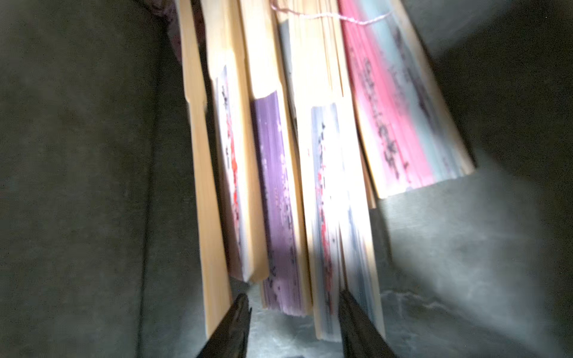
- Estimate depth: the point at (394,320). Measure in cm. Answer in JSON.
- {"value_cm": 9.5}
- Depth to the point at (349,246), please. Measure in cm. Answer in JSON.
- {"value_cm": 9.5}
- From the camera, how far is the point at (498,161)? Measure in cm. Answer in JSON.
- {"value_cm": 9.1}
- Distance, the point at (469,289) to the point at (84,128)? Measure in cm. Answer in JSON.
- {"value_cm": 20.9}
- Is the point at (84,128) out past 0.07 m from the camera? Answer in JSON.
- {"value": true}
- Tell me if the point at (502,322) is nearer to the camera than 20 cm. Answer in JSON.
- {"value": true}
